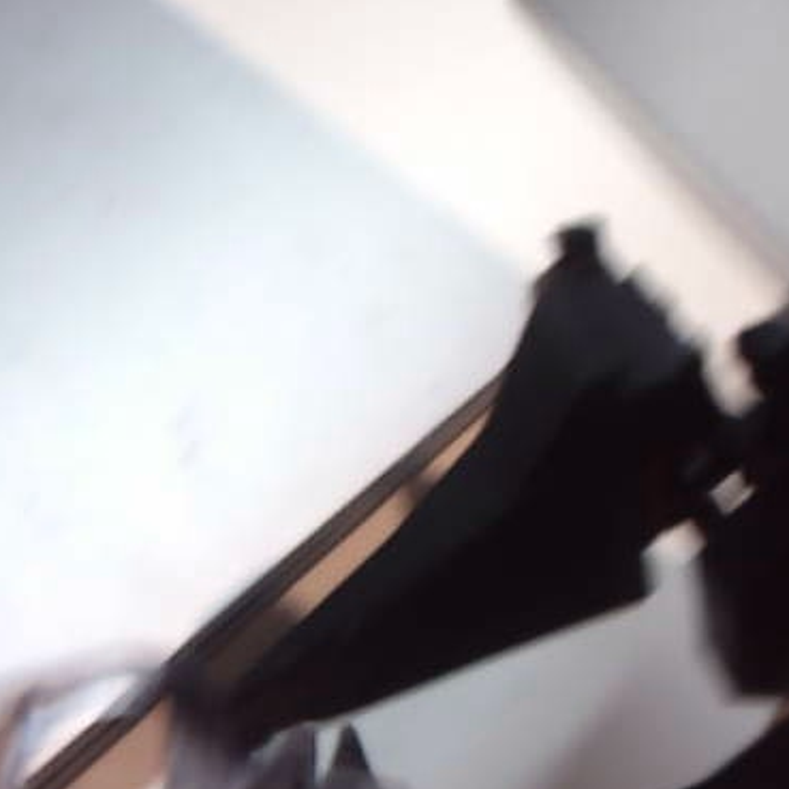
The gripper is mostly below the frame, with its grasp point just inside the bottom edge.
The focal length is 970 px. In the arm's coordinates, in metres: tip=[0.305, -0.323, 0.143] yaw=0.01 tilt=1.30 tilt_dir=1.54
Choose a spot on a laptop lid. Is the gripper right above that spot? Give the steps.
Laptop lid: pixel (37, 394)
Where the gripper would land: below the image
Offset right in the image ≈ -0.067 m
Offset up in the image ≈ 0.115 m
Image right, in the arm's axes = (cos(yaw), sin(yaw)) = (cos(0.01), sin(0.01)) = (1.000, 0.010)
Image up, in the arm's axes = (-sin(yaw), cos(yaw)) = (-0.010, 1.000)
Move = offset right × image right + offset up × image up = -0.067 × (1.000, 0.010) + 0.115 × (-0.010, 1.000) = (-0.068, 0.114) m
Target = tip + move = (0.305, -0.323) + (-0.068, 0.114) = (0.237, -0.209) m
Distance to move = √((-0.068)² + 0.114²) = 0.133 m
Lined up (within 0.02 m)? 0.133 ≥ 0.02, so no
